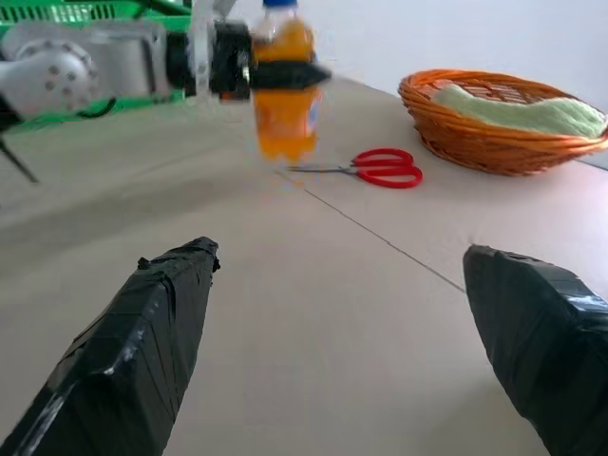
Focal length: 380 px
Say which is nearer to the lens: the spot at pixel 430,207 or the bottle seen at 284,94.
bottle seen at 284,94
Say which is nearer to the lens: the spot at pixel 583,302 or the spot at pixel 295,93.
spot at pixel 583,302
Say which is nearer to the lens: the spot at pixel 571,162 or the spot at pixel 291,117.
spot at pixel 291,117
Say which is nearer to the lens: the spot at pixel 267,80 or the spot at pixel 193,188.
spot at pixel 267,80
